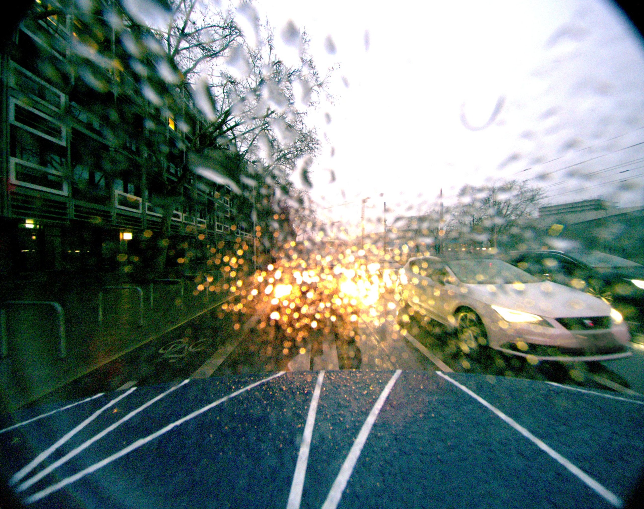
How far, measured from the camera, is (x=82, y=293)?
9095 millimetres

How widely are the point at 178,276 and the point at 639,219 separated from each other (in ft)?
170

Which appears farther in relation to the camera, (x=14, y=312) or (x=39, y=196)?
(x=39, y=196)

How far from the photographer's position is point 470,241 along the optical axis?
172 ft

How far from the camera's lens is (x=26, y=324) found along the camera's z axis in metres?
5.33

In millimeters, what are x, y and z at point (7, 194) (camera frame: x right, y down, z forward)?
(-12780, -2531, 9152)

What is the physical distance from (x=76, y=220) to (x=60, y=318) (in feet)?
31.0

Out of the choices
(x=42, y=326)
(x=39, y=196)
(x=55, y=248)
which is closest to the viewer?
(x=42, y=326)

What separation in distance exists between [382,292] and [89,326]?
373 inches

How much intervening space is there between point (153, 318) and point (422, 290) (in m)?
6.84

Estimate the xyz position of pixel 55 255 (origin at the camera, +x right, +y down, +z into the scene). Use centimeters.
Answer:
(-1795, -7, 1515)

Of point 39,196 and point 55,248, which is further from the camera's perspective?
point 55,248

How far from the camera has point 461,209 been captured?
58.0m

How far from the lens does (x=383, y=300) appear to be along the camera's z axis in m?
10.2

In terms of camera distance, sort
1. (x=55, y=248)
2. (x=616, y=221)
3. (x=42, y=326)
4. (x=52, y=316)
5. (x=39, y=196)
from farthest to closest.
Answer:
(x=616, y=221) > (x=55, y=248) > (x=39, y=196) > (x=52, y=316) > (x=42, y=326)

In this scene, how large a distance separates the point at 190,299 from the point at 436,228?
73402mm

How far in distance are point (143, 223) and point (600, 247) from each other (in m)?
56.5

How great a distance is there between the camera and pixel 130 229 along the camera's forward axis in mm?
16676

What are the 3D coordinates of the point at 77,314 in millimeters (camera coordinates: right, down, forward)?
(-6761, 1580, 6228)

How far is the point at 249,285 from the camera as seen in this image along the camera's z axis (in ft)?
40.4

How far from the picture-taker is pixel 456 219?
60.2 metres

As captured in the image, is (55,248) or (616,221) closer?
(55,248)

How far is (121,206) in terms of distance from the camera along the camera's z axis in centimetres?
1601
